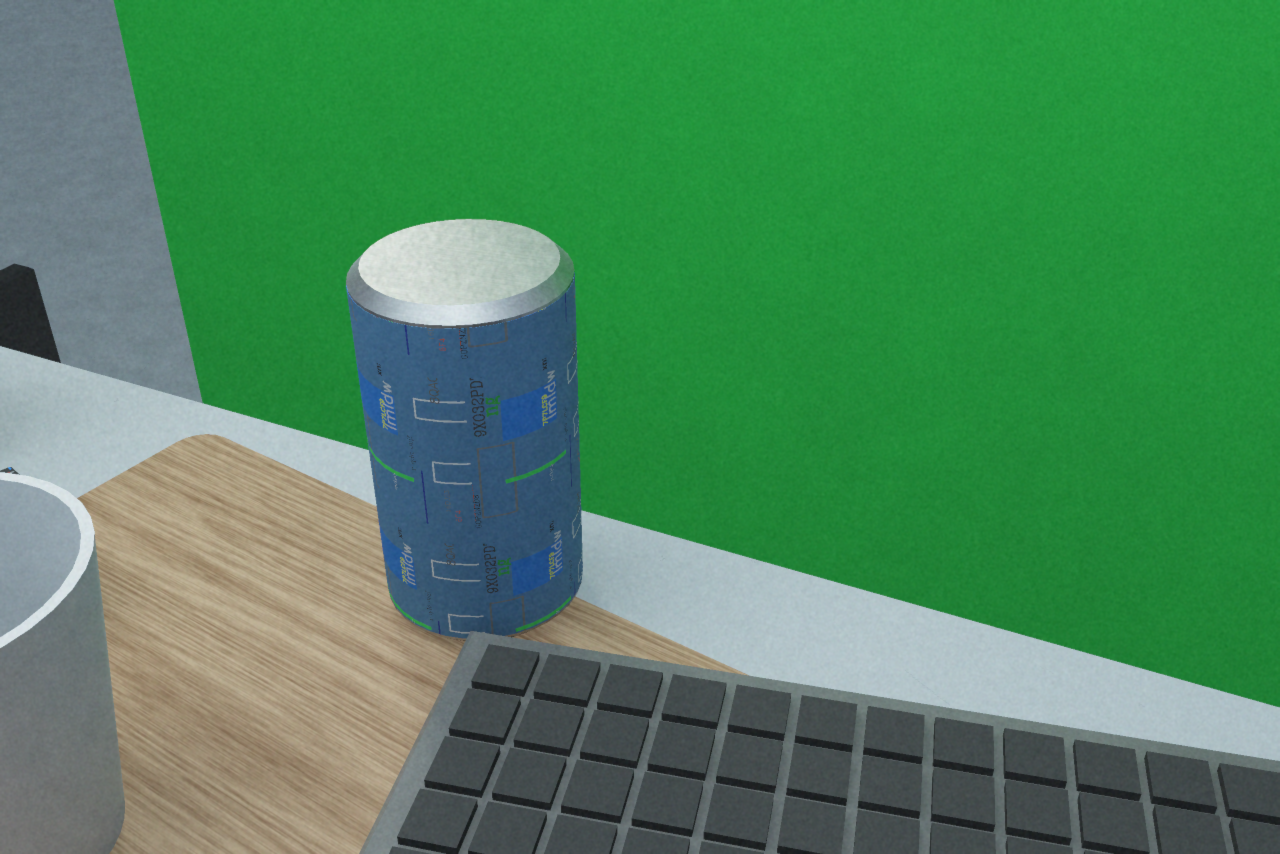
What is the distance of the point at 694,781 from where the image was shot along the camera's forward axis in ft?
1.087

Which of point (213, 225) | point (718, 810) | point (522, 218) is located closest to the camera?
point (718, 810)

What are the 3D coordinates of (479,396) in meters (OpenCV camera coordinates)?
(-0.045, -0.009, 0.347)

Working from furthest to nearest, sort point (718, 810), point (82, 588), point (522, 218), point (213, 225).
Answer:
point (213, 225) → point (522, 218) → point (718, 810) → point (82, 588)

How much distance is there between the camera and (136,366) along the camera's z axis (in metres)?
2.344

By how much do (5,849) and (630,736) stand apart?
15.8 centimetres

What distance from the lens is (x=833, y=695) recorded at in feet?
1.189

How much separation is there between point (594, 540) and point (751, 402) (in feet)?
1.049

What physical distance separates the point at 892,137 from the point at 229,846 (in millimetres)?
464

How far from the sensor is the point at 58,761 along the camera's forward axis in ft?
0.972

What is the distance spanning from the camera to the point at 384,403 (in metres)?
0.356

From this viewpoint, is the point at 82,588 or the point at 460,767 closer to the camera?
the point at 82,588

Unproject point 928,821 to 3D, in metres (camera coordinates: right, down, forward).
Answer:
(0.076, 0.103, 0.324)

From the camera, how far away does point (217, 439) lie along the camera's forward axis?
0.500 m

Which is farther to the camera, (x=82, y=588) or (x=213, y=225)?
(x=213, y=225)

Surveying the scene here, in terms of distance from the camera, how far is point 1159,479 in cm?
66.5

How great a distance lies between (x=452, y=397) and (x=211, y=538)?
151 millimetres

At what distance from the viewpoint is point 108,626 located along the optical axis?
40.7 cm

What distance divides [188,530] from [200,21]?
0.460 metres

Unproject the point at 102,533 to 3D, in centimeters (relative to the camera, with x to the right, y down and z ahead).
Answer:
(-19.4, 3.9, 44.8)

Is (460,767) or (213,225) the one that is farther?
(213,225)

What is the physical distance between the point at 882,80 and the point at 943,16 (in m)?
0.043

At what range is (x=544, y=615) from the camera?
1.314 ft
